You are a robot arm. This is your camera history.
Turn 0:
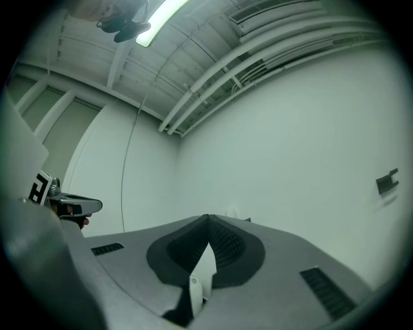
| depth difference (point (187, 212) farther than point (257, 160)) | 40cm. |
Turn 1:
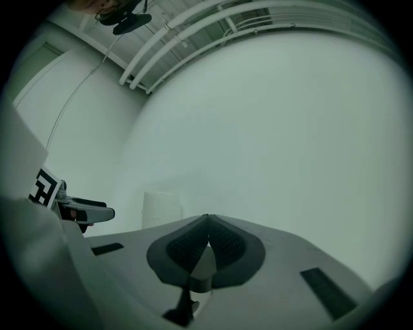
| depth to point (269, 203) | 14cm. |
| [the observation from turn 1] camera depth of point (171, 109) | 48cm. |
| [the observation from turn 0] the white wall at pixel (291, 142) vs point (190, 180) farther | Point (190, 180). |
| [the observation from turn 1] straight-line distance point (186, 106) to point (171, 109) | 14cm. |
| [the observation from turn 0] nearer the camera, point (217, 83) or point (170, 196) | Point (217, 83). |
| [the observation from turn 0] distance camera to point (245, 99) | 116cm. |
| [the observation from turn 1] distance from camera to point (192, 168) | 25cm. |
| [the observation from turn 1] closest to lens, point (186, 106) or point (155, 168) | Point (155, 168). |
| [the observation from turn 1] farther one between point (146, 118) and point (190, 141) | Point (146, 118). |
